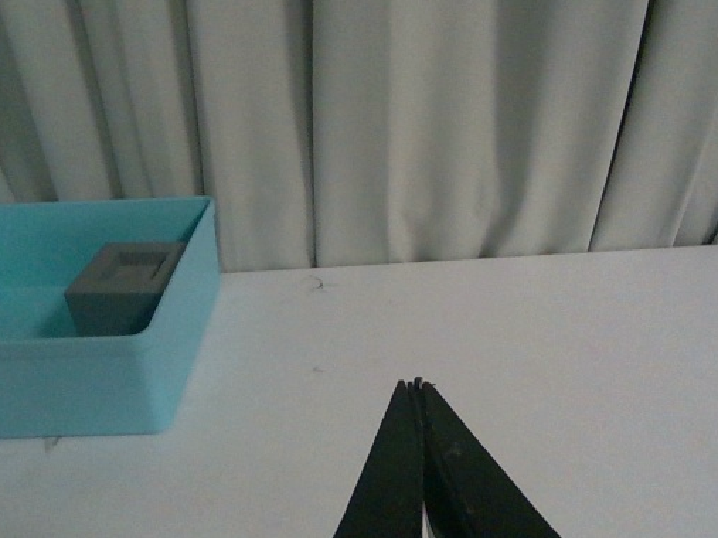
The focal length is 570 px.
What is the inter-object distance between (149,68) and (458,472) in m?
0.517

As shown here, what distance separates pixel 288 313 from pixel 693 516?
37.1 centimetres

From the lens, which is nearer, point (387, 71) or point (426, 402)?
point (426, 402)

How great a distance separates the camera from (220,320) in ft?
1.845

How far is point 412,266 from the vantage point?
0.646 metres

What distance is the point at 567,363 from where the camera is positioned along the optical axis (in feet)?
1.648

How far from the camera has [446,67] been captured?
529 mm

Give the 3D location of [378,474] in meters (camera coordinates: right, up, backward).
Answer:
(0.003, -0.027, -0.075)

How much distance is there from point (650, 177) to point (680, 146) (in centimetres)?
4.1

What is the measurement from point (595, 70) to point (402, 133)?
0.611ft

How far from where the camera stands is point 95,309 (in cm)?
46.6

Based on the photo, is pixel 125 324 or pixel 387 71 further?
pixel 387 71

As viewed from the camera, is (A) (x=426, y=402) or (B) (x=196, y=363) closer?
(A) (x=426, y=402)

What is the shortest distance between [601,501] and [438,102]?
1.215 feet

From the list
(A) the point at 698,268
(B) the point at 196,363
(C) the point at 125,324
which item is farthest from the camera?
(A) the point at 698,268

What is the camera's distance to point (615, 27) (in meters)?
0.500

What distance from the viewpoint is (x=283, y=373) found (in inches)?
19.56

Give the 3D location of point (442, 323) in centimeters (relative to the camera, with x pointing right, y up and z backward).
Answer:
(8.1, -5.3, -55.4)

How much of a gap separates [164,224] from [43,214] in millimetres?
124

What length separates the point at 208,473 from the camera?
40.4 centimetres

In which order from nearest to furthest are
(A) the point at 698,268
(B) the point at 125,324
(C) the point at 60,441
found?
(C) the point at 60,441, (B) the point at 125,324, (A) the point at 698,268

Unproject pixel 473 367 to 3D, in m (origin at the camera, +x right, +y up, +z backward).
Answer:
(0.101, -0.087, -0.500)

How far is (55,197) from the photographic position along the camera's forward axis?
0.590 m
